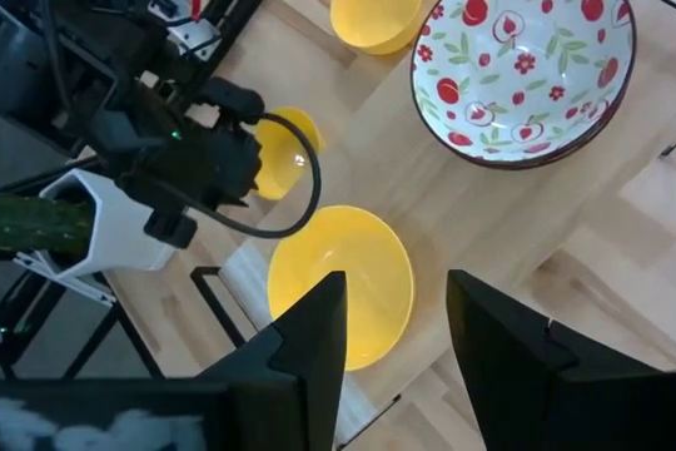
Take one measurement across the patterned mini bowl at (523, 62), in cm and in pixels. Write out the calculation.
True size ≈ 11.5 cm
Edge pixels: (412, 84), (626, 84)
Size in pixels = 626 − 412 = 214 px
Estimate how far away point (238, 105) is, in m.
0.422
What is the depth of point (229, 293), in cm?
39.0
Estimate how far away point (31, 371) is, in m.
2.140
